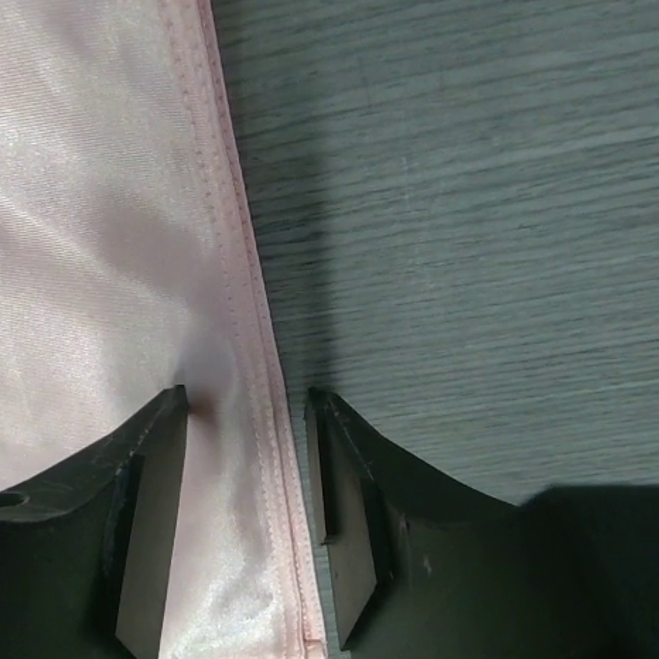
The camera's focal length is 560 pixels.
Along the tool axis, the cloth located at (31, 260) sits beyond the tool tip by 0.022 metres.
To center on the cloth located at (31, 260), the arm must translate left.
